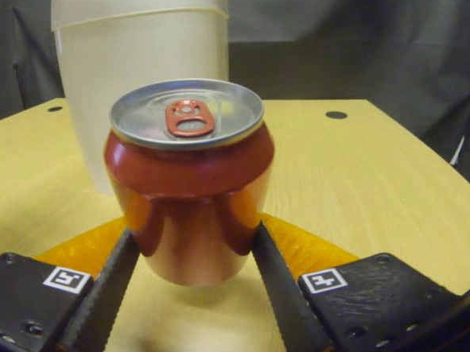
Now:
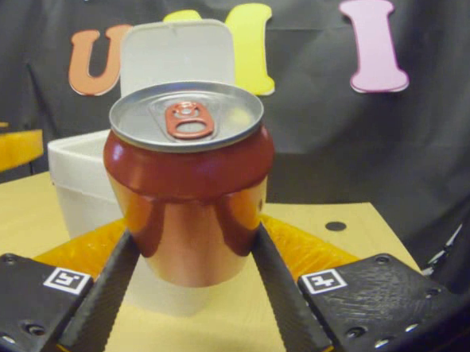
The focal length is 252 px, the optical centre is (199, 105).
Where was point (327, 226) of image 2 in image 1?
[327, 114]
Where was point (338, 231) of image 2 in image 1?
[340, 119]
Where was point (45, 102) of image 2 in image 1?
[34, 38]
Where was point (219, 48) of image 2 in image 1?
out of view
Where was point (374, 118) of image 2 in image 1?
[356, 10]
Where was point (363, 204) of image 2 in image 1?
[360, 100]
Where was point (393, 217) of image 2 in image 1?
[393, 111]
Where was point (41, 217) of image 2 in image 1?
[41, 133]
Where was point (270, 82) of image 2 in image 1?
out of view
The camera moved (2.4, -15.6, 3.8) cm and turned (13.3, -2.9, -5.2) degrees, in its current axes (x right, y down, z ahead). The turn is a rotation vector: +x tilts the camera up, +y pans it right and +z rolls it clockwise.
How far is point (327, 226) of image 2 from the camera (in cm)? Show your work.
Same point in image 1: (327, 114)
Lens distortion: too large to triangulate
Depth by eye ≈ 49.4 cm
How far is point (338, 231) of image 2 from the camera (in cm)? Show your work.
Same point in image 1: (340, 119)
Lens distortion: too large to triangulate
Depth by eye ≈ 45.7 cm
